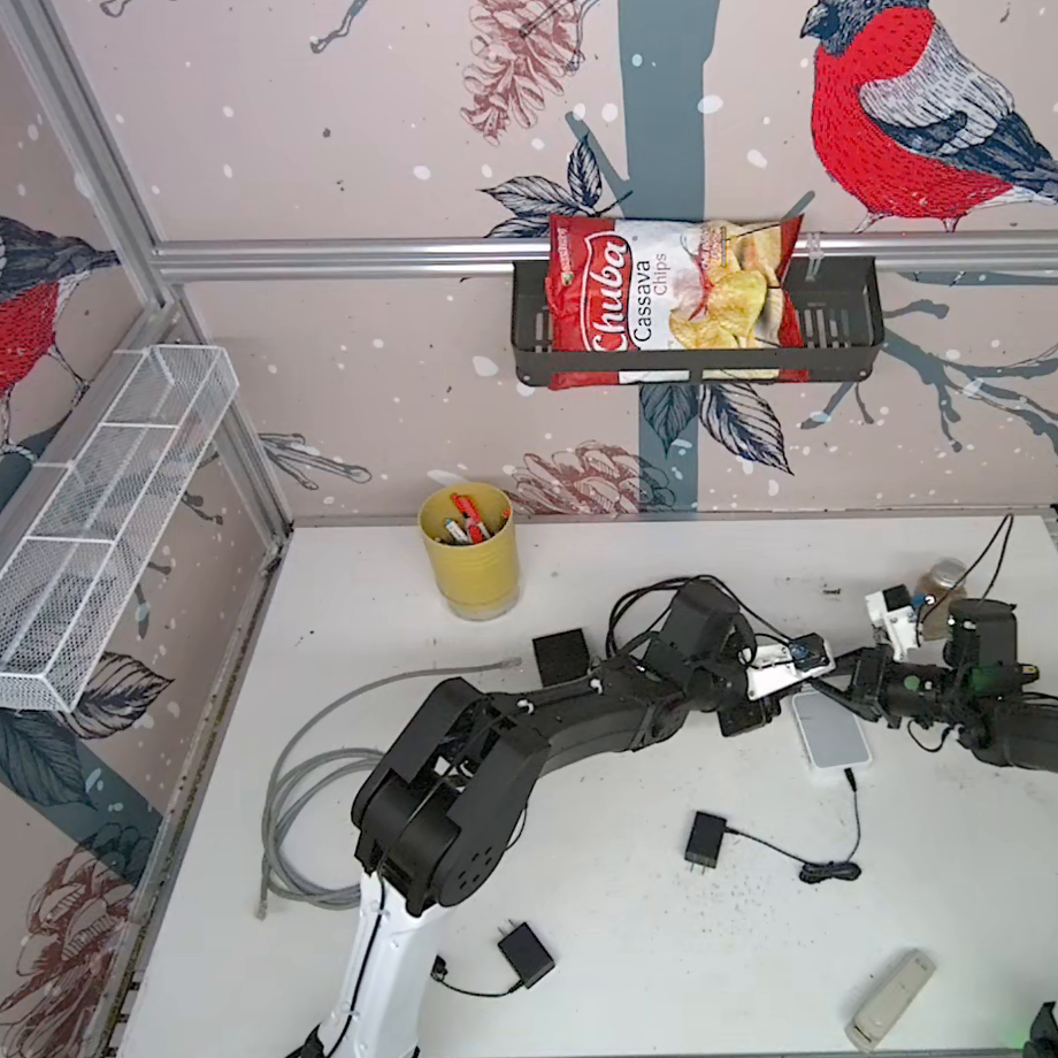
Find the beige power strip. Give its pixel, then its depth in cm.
(905, 980), 79.0 cm
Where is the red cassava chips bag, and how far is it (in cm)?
(612, 283), 88.7 cm
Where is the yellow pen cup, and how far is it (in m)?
(473, 546), 1.004 m
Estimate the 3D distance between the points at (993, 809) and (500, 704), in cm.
62.8
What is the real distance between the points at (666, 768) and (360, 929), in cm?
44.2
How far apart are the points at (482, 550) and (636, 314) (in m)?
0.328
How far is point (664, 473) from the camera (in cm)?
122.6
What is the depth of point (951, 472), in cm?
123.4
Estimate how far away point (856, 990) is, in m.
0.816
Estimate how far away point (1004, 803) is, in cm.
95.3
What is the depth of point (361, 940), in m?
0.595
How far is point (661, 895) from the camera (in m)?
0.886
